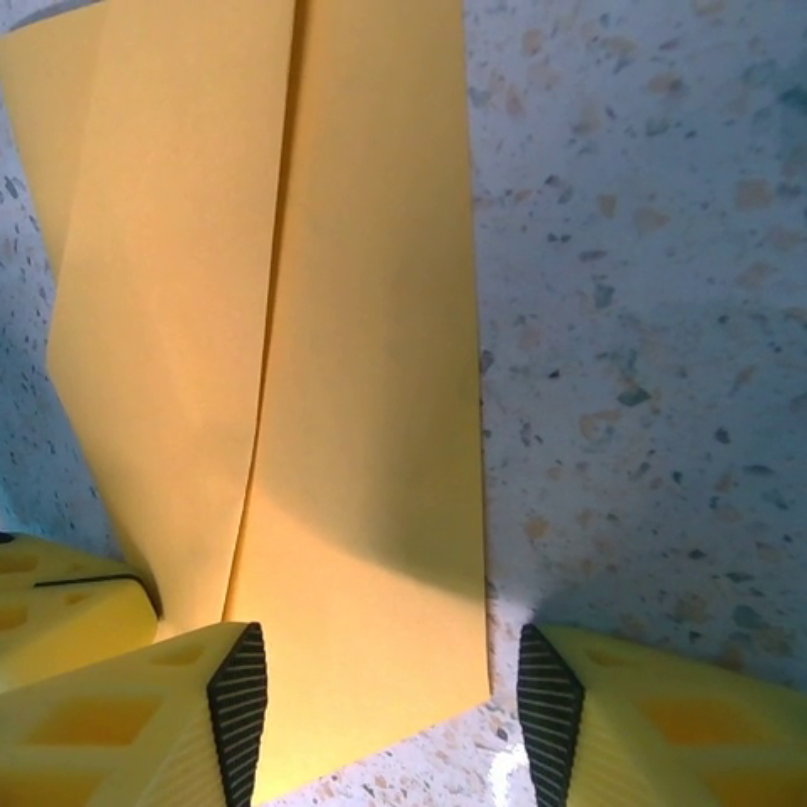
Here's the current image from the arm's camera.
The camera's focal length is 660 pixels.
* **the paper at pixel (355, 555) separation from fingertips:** 1.9cm
